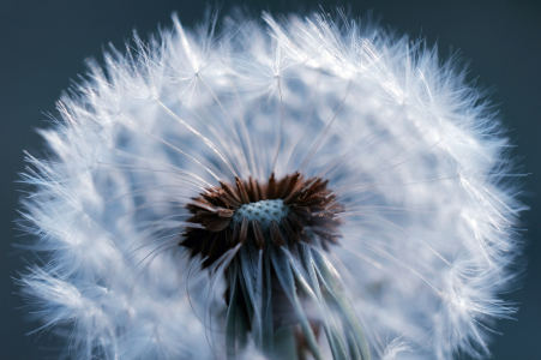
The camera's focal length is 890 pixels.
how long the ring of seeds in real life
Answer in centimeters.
around 1.4 centimetres

